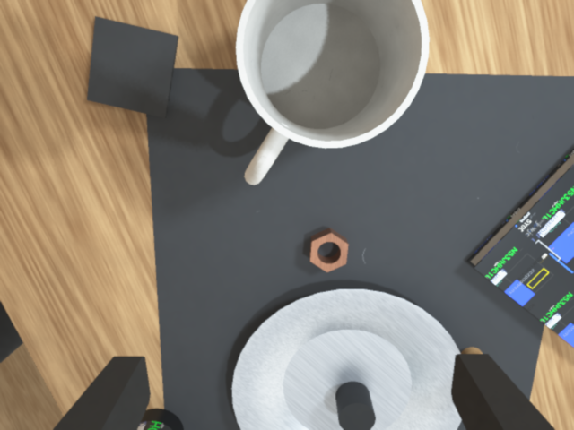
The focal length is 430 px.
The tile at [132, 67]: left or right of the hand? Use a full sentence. To reach the tile at [132, 67], the hand has to go left.
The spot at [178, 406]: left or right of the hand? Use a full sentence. To reach the spot at [178, 406], the hand has to go left.
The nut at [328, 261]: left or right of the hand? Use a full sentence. To reach the nut at [328, 261], the hand has to go right.
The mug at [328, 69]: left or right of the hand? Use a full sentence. To reach the mug at [328, 69], the hand has to go right.
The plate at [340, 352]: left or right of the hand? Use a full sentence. To reach the plate at [340, 352], the hand has to go right.
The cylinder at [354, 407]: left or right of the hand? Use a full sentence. To reach the cylinder at [354, 407], the hand has to go right.
